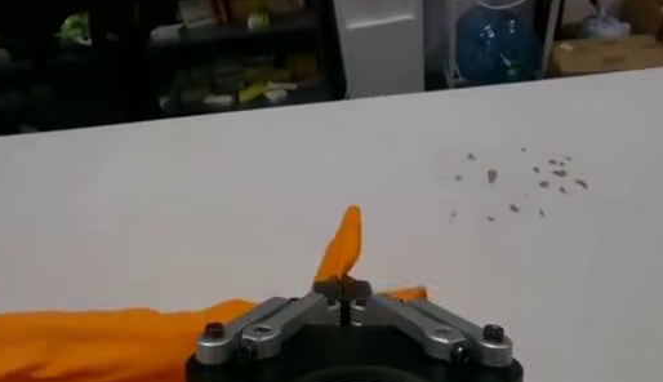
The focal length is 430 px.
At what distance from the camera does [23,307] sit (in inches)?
14.39

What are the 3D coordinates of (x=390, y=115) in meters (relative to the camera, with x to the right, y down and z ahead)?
(0.066, -0.085, 0.479)

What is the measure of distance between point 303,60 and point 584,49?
1085 millimetres

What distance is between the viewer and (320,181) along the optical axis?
1.375 ft

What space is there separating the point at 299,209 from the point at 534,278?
0.660 ft

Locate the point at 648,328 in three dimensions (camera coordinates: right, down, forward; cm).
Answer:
(19.9, 8.6, 27.0)

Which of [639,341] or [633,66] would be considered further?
[633,66]

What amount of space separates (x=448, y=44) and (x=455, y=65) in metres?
0.080

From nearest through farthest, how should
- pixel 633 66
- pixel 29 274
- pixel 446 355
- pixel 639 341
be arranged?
pixel 446 355 → pixel 639 341 → pixel 29 274 → pixel 633 66

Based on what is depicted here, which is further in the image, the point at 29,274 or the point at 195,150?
the point at 195,150

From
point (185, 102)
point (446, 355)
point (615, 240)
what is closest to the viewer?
point (446, 355)

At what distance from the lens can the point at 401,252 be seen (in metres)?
0.342

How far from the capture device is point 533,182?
372mm

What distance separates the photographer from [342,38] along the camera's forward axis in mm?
1509

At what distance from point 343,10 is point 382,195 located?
1.232 m

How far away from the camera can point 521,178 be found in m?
0.378

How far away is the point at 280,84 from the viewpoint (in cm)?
185.5

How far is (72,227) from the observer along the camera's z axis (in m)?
0.433

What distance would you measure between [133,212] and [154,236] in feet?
0.174

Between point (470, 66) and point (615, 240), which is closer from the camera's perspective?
point (615, 240)

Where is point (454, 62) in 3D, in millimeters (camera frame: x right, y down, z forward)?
(451, -470, 1563)

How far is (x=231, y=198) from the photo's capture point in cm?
42.4

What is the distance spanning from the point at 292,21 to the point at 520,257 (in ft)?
4.879
